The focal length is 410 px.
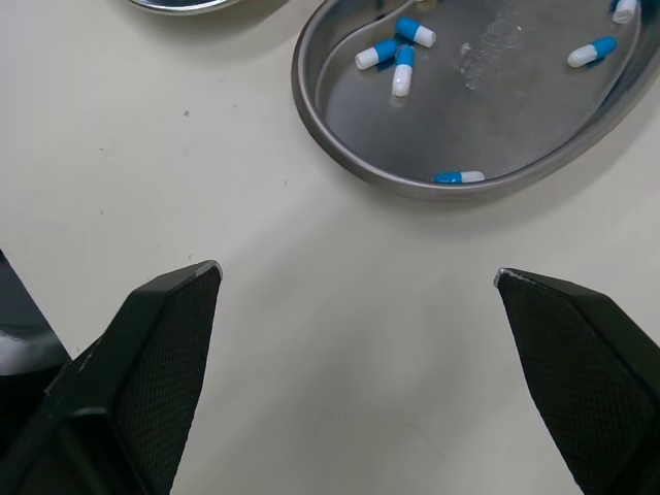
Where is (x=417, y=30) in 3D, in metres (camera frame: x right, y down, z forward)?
(0.039, -0.098, 0.180)

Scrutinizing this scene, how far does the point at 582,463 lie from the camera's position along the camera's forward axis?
0.226 feet

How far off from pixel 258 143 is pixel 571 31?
0.496ft

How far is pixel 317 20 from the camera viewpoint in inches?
6.66

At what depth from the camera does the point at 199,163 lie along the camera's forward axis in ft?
0.58

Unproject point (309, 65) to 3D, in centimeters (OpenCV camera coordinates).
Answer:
(-0.9, -7.8, 17.0)

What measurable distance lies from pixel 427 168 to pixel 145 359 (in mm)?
137

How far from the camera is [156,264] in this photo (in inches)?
6.62

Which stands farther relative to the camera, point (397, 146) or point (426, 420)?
point (397, 146)

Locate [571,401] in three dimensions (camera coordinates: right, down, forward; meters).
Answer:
(0.043, 0.028, 0.072)

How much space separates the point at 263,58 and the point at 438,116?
0.09 m

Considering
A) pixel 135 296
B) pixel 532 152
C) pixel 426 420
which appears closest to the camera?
pixel 135 296

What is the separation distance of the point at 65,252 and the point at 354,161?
0.430ft

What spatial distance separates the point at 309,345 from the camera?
154 mm

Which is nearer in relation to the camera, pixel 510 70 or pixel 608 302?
pixel 608 302

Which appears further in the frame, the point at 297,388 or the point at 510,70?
the point at 510,70

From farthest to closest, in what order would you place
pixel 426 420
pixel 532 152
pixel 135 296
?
1. pixel 532 152
2. pixel 426 420
3. pixel 135 296

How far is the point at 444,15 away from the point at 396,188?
9.7cm

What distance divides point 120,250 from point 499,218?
0.524 feet

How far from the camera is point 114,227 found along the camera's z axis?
0.572ft

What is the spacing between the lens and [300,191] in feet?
0.56

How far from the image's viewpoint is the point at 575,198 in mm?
162

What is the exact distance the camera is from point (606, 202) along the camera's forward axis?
162mm
